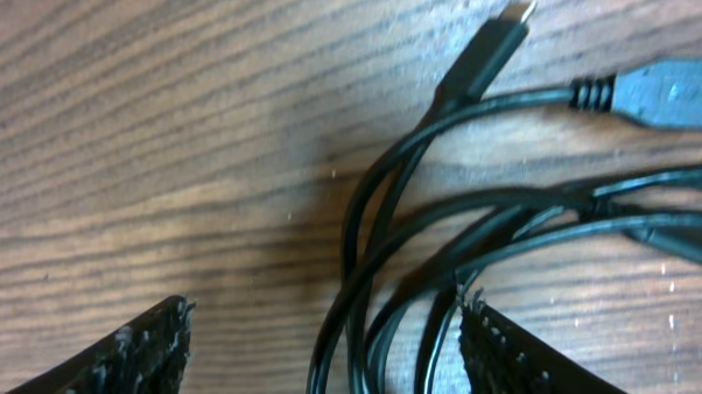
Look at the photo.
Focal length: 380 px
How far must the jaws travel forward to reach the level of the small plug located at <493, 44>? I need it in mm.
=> Around 40 mm to go.
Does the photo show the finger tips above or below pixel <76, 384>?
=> The finger tips appear above pixel <76, 384> in the photo.
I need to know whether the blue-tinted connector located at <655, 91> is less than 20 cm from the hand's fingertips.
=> yes
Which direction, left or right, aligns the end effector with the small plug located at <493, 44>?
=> Right for the small plug located at <493, 44>.
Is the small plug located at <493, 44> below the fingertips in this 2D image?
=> No.
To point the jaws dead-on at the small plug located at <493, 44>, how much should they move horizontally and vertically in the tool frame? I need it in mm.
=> Shift 46 mm right and 61 mm up.
